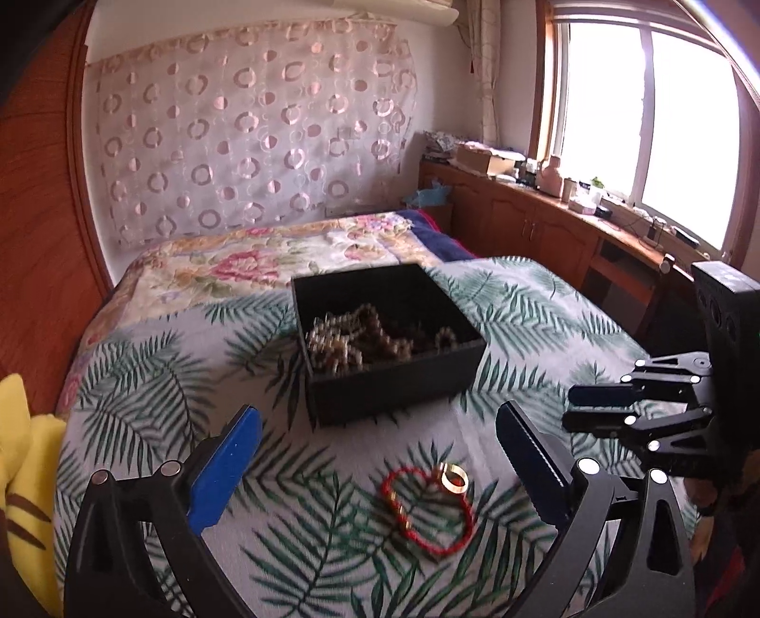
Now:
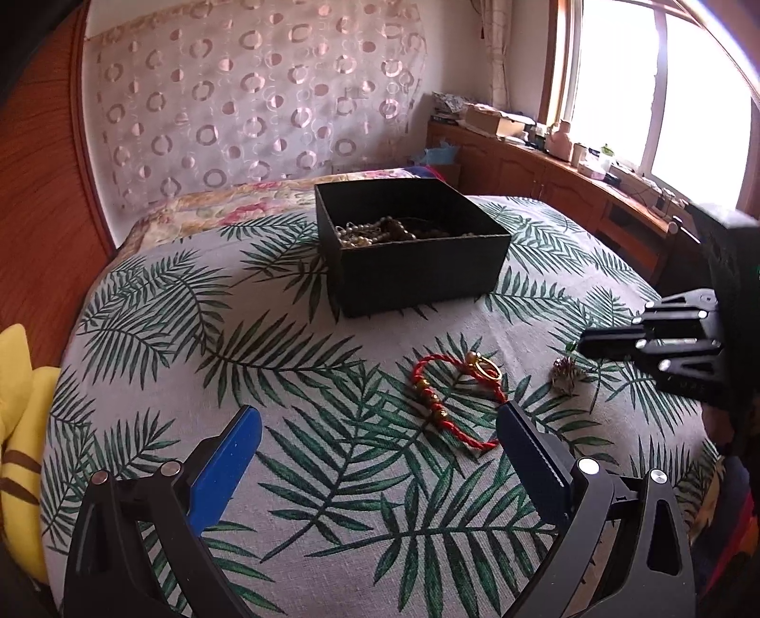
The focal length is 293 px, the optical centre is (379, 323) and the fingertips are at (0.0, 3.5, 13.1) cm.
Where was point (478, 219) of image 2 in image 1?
[455, 316]
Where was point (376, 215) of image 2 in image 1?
[355, 303]
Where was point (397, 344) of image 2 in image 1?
[370, 456]
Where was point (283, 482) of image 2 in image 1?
[270, 577]
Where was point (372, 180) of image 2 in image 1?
[349, 270]
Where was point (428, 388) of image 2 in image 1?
[395, 502]
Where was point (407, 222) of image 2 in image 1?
[387, 310]
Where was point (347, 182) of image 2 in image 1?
[324, 275]
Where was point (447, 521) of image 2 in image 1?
[408, 611]
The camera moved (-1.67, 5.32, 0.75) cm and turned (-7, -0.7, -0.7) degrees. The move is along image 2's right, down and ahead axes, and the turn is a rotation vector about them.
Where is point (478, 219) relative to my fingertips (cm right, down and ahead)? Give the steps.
In image 1: (455, 316)
Lens distortion: too large to triangulate
Depth by eye: about 22.2 cm
Right of the camera: about 8.2 cm
Down from the camera: about -8.6 cm
From the fingertips = (right, down, depth) - fingertips = (8.2, -8.6, 22.2) - (0.0, 3.5, 13.1) = (8.2, -12.1, 9.1) cm
Between the fingers? no
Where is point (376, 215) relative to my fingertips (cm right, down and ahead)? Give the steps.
In image 1: (355, 303)
Lens distortion: too large to triangulate
Depth by eye: about 27.7 cm
Right of the camera: about -0.3 cm
Down from the camera: about -10.8 cm
From the fingertips = (right, down, depth) - fingertips = (-0.3, -10.8, 27.7) - (0.0, 3.5, 13.1) = (-0.3, -14.3, 14.6) cm
Between the fingers? no
